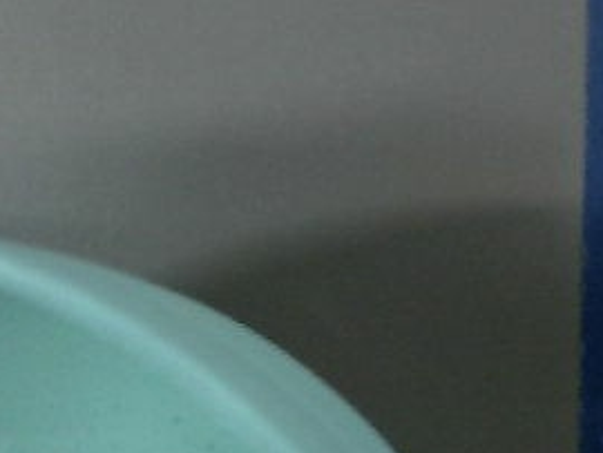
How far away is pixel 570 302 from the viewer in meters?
0.17

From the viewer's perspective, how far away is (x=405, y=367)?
0.17m

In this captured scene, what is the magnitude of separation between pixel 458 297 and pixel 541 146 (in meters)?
0.03

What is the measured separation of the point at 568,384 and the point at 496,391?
0.038 ft

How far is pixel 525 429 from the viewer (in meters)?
0.17

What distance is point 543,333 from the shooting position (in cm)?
16.7

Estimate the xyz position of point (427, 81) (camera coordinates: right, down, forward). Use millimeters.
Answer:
(20, -23, 170)

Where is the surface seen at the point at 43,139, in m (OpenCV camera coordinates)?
(-0.043, -0.014, 0.184)

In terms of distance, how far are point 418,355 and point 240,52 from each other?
5.8 centimetres

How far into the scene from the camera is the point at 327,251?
0.573ft

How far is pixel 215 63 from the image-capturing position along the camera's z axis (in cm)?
17.7

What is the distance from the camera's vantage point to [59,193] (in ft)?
0.60

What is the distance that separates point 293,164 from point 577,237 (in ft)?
0.16

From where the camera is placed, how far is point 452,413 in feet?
0.56

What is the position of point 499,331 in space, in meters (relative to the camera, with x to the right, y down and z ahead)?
(0.032, 0.017, 0.169)

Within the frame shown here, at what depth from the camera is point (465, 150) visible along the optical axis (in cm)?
16.9
